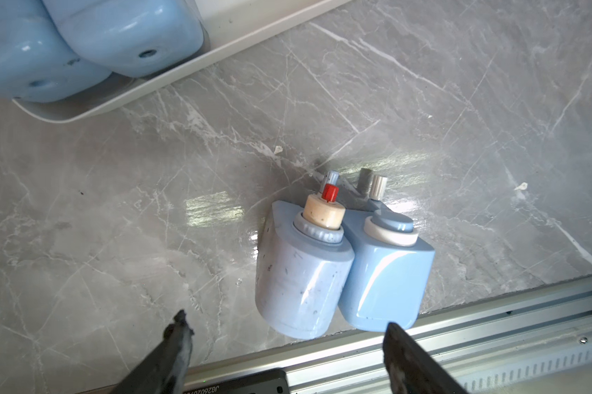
1. how far is the rail seen at (x=467, y=351) in front of gripper along the direction its pointing
The rail seen at (x=467, y=351) is 120 mm ahead.
2. Which direction along the image's vertical axis must the gripper shift to point at the rail seen at (x=467, y=351)?
Go down to aim at the rail seen at (x=467, y=351).
3. The rail seen at (x=467, y=351), relative to the gripper: left side or right side?
Right for the rail seen at (x=467, y=351).
